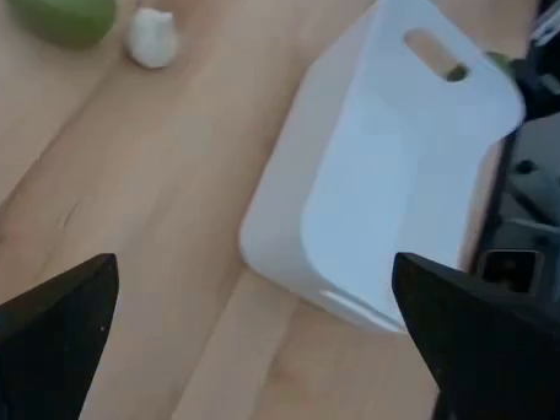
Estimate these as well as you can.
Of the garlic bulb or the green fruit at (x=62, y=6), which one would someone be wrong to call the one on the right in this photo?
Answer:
The green fruit
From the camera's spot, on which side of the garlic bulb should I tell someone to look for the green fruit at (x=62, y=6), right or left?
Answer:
Left
